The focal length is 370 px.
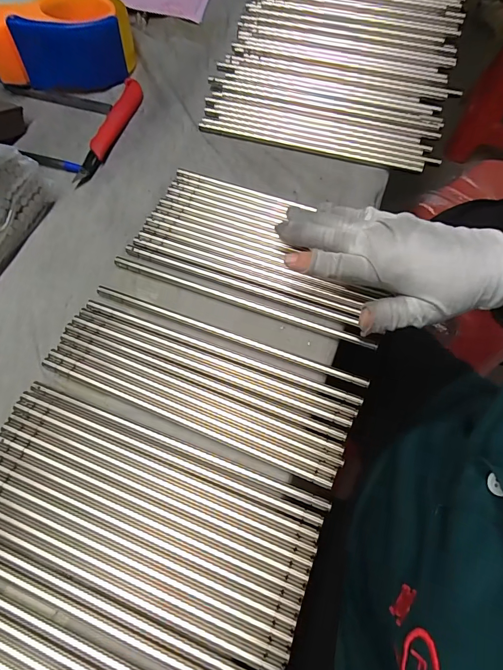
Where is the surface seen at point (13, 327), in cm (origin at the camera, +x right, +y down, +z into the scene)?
(-19.5, -0.6, 30.3)

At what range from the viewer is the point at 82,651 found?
0.214 meters

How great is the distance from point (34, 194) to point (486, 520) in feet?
1.310

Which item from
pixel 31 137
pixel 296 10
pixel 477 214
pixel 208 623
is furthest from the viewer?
pixel 477 214

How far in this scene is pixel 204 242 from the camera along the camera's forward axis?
0.329 meters

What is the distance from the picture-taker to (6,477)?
0.252 m

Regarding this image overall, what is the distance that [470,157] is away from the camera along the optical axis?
1.302 metres

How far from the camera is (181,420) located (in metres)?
0.267

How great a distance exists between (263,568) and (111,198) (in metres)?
0.332

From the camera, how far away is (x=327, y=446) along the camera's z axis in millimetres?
259

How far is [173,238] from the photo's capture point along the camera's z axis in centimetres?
33.1

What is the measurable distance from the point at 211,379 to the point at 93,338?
0.329ft

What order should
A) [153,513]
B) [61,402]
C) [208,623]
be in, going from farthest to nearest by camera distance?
[61,402], [153,513], [208,623]

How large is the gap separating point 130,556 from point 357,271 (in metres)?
0.243

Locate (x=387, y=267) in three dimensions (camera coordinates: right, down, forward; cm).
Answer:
(9.7, -4.9, 26.5)

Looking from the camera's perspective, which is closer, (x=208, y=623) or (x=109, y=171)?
(x=208, y=623)

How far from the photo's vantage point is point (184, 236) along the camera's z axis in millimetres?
333

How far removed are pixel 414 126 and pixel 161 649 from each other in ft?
1.818

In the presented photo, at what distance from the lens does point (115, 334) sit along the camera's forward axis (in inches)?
11.59

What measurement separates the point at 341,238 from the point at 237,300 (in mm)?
96

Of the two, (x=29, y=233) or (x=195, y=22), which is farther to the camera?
(x=195, y=22)

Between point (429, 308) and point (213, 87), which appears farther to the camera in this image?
point (213, 87)

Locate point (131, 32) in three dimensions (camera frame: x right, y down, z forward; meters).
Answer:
(-0.138, -0.347, 0.425)
